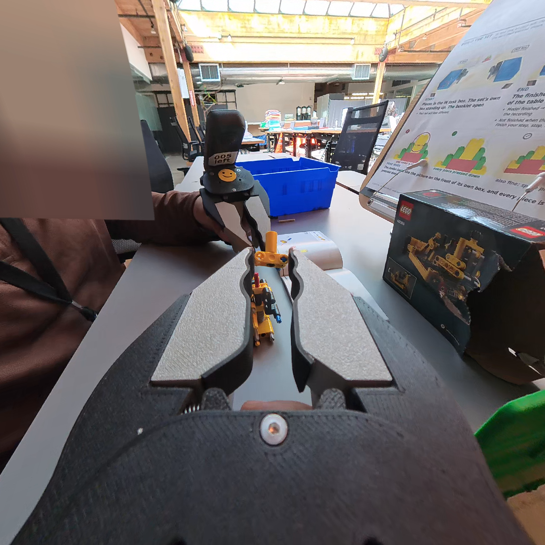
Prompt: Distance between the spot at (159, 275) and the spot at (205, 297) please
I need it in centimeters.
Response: Around 30.3 cm.

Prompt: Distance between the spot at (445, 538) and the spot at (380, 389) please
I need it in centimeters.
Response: Around 2.8 cm.

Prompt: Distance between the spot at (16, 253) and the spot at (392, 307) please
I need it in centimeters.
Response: Around 43.6 cm.

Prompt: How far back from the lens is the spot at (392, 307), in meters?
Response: Around 0.281 m.

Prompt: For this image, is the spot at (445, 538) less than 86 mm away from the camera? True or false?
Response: True

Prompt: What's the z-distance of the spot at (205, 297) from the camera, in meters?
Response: Close to 0.094 m.

